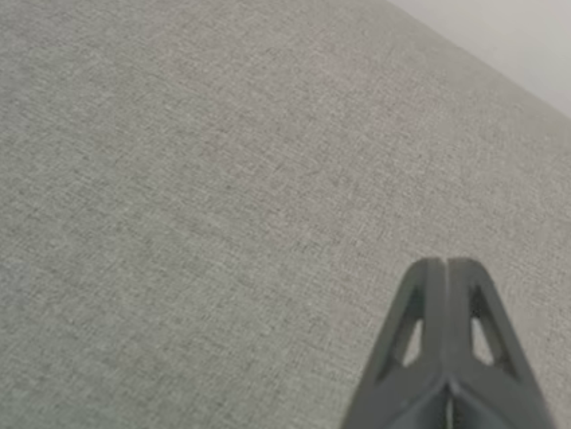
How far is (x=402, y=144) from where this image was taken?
317 millimetres

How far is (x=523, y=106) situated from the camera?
0.402m

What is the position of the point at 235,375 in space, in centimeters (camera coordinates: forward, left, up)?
(21.3, 1.4, -4.8)

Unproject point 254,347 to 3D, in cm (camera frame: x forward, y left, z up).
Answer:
(22.0, 0.9, -4.2)

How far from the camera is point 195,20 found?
33.1 cm

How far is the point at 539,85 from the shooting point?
0.607 metres

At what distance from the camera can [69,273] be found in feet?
0.716

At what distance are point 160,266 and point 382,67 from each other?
19.0 cm

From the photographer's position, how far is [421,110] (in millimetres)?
347

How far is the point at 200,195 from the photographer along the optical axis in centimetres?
25.3

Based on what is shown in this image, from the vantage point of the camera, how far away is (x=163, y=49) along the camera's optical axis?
1.001ft

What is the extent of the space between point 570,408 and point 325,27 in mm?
240

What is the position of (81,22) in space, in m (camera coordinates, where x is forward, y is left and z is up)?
(0.301, 0.084, 0.081)

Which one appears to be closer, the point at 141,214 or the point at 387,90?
the point at 141,214

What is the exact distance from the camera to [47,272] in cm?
21.6

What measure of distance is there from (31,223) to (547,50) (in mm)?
506

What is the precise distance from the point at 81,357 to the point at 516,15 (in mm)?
509

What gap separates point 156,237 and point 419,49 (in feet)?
0.760

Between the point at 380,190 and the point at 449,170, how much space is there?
0.050 m
